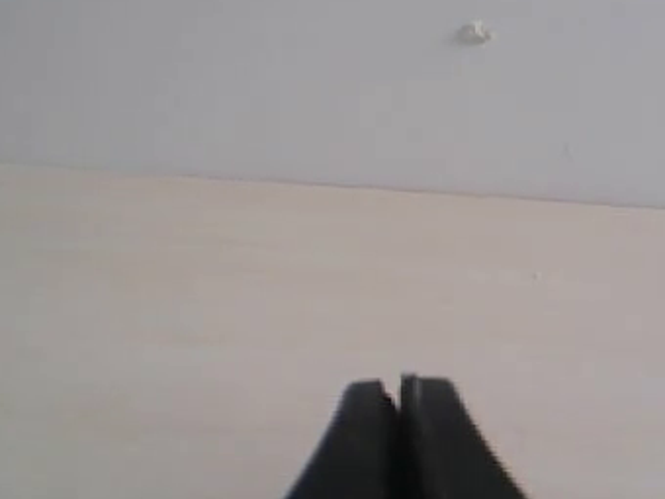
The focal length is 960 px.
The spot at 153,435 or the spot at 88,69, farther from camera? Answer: the spot at 88,69
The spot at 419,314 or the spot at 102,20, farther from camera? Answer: the spot at 102,20
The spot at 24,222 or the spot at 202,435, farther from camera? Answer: the spot at 24,222
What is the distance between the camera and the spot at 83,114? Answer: approx. 70.1cm
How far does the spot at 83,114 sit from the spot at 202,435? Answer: approx. 32.2cm
